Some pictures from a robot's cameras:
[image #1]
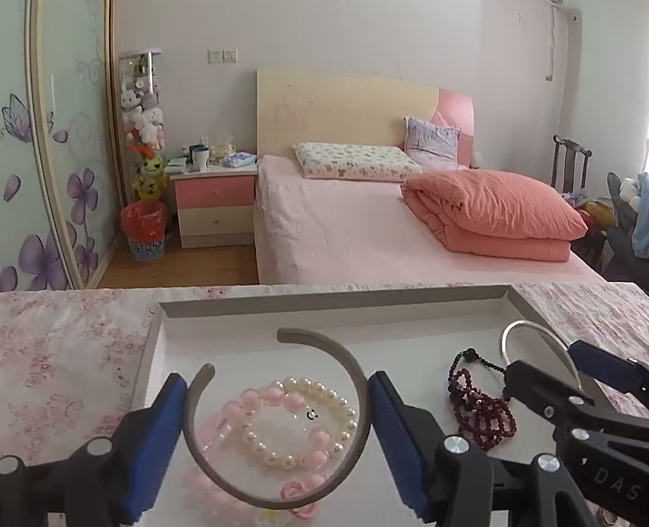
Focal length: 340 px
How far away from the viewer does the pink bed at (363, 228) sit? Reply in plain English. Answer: It's 4.0 feet away.
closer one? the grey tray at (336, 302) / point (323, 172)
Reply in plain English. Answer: The closer one is the grey tray at (336, 302).
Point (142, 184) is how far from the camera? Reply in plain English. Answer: 5.7 feet or so.
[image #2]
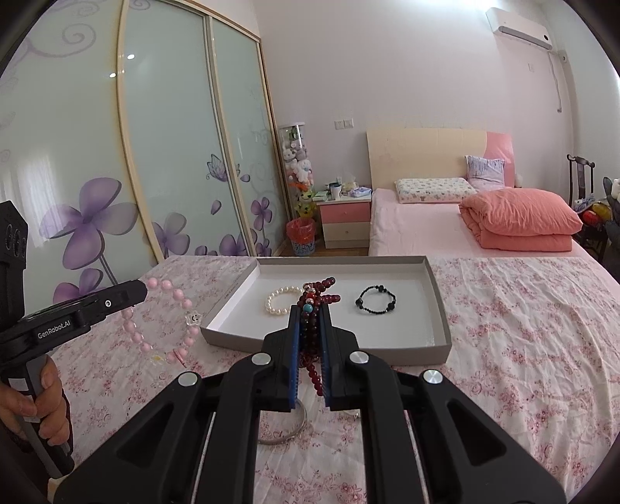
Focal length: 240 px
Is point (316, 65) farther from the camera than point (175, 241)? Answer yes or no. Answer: Yes.
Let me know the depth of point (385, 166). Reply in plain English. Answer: About 6.5 feet from the camera.
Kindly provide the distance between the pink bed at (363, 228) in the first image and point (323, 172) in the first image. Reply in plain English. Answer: The distance is about 1.8 feet.
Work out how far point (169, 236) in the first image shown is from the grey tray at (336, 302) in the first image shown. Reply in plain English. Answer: It comes to 6.1 feet.
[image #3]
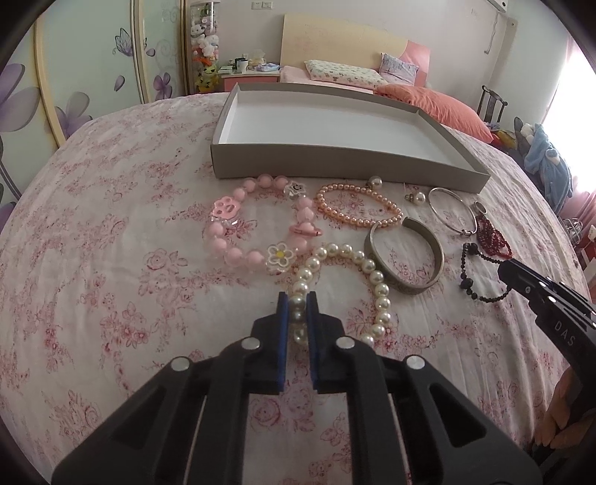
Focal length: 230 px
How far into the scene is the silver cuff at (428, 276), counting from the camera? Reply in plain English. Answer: 0.5 feet from the camera.
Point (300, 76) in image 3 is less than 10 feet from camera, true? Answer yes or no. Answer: Yes.
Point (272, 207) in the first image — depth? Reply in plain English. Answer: 4.5 feet, roughly.
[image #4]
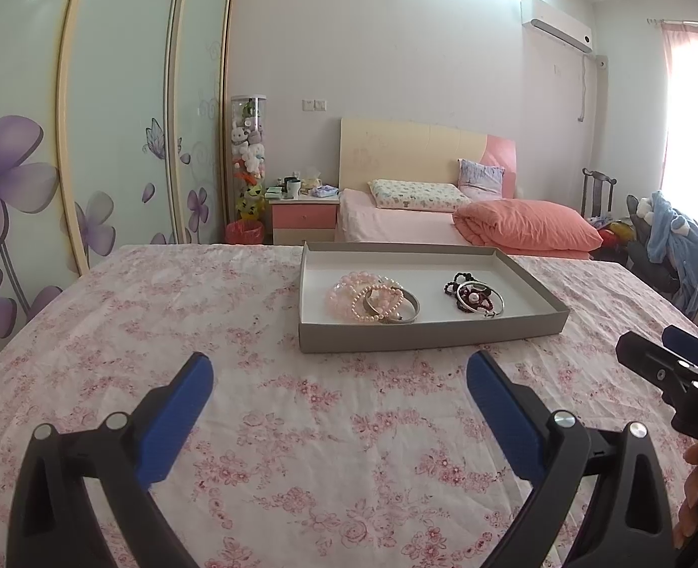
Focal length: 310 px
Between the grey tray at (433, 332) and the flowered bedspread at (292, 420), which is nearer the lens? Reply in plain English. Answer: The flowered bedspread, I think.
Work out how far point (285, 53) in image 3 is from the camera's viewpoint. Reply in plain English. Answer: It's 4.9 feet away.
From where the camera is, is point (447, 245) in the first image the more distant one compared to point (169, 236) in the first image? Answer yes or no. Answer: No.
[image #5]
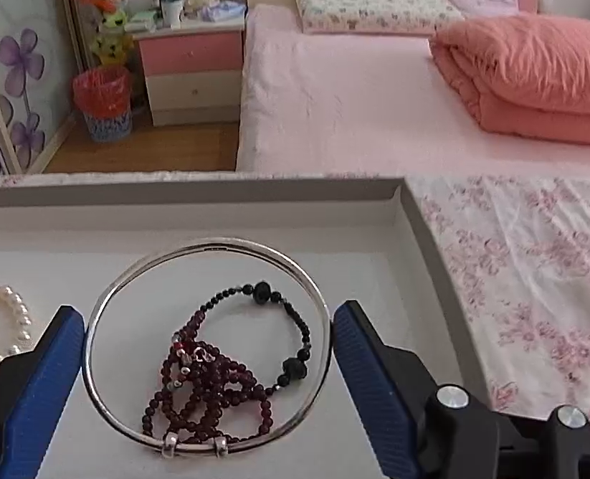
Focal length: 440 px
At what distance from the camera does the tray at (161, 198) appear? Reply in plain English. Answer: Somewhere near 0.8 feet.
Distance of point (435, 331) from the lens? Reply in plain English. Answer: It's about 0.6 feet away.
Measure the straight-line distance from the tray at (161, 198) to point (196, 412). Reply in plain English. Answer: They're about 0.4 feet apart.
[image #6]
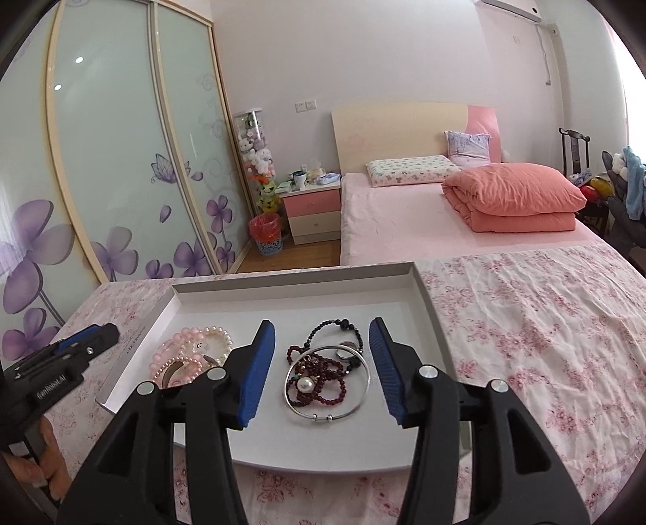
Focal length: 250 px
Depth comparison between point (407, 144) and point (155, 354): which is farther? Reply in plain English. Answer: point (407, 144)
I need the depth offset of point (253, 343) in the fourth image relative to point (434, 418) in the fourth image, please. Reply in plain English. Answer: My estimate is 0.2 feet.
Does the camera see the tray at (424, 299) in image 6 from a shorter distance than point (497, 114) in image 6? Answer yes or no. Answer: Yes.
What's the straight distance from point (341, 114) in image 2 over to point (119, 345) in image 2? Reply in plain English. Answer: It's about 7.5 feet.
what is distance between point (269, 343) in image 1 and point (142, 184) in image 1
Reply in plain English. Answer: ~6.1 feet
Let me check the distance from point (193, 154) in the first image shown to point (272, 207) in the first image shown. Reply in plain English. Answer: Estimated: 2.3 feet.
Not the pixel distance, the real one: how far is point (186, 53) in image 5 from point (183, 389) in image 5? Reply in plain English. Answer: 5.7 feet
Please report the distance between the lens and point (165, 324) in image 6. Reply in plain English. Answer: I'd estimate 0.9 feet.
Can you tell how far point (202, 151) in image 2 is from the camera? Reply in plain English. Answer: Its depth is about 4.2 feet.
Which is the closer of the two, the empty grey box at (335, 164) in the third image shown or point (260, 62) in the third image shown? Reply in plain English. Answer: the empty grey box at (335, 164) in the third image shown
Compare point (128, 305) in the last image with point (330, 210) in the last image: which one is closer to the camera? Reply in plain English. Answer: It looks like point (128, 305) in the last image is nearer.
